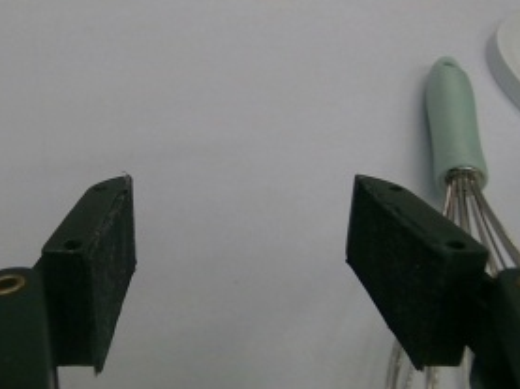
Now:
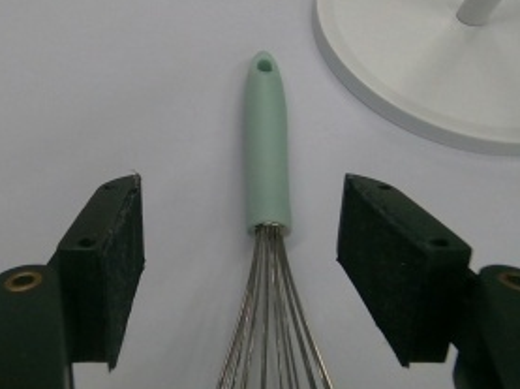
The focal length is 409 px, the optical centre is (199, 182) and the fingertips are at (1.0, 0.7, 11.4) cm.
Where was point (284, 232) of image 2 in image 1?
[481, 181]
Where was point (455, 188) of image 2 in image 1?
out of view
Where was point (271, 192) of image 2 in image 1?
[463, 144]
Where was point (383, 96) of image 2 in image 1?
out of view
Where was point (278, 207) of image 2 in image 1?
[473, 157]
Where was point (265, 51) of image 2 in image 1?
[448, 56]
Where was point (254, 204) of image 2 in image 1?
[442, 157]
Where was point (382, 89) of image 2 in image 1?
out of view
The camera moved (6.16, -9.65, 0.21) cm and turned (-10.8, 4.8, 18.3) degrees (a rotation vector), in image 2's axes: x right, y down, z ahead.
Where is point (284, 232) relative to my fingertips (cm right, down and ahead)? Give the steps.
Same point in image 1: (481, 181)
Lens distortion: small
Corrected for the turn = (481, 181) rotated by (10.8, -4.8, -18.3) degrees = (417, 23)
Parallax in y = 23 − 232 = -209 px
Pixels from centre = 23 − 182 = -159 px
Depth = (focal length × move down − pixels from centre × move ahead) ÷ parallax = (409 × (-9.65) − (-159) × 0.21) ÷ (-209) = (-3946.85 − (-33.39)) ÷ (-209) = -3913.46 ÷ (-209) = 18.7 cm
Right of the camera = (x − centre x) × depth ÷ focal length = (284 − 199) × 18.7 ÷ 409 = 3.9 cm
Down from the camera = (y − centre y) × depth ÷ focal length = (232 − 182) × 18.7 ÷ 409 = 2.3 cm
From the fingertips = (right, down, depth) − fingertips = (3.9, 2.3, 18.7) − (1.0, 0.7, 11.4) = (2.9, 1.6, 7.3) cm
Between the fingers? no
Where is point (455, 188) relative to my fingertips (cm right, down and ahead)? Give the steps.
Same point in image 1: out of view, so can't triangulate
Depth ≈ 22.1 cm
Right of the camera ≈ 14.0 cm
Down from the camera ≈ 0.3 cm
From the fingertips = (right, down, depth) − fingertips = (14.0, 0.3, 22.1) − (1.0, 0.7, 11.4) = (13.0, -0.4, 10.7) cm
Between the fingers? no
